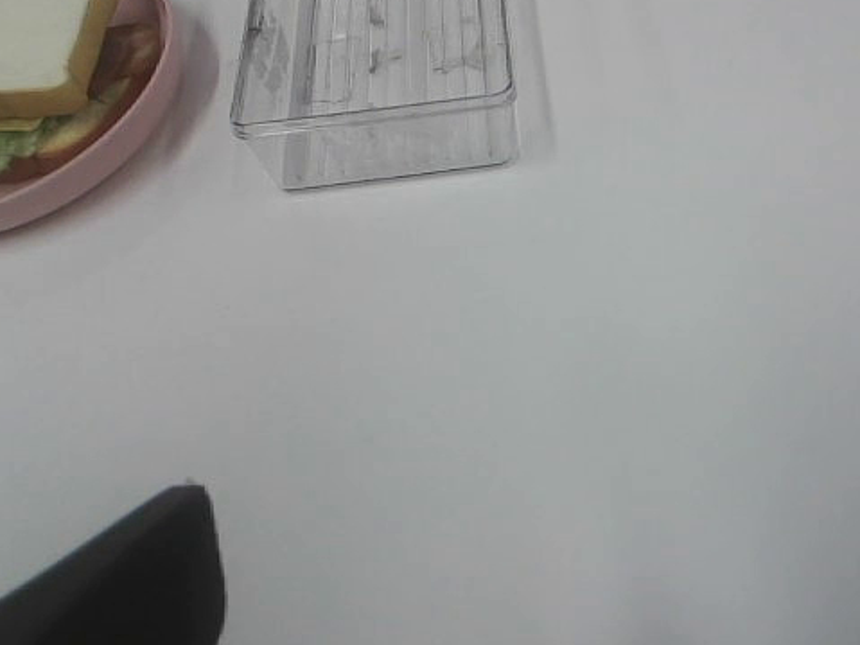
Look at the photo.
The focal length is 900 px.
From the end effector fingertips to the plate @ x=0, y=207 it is 15.7 inches.
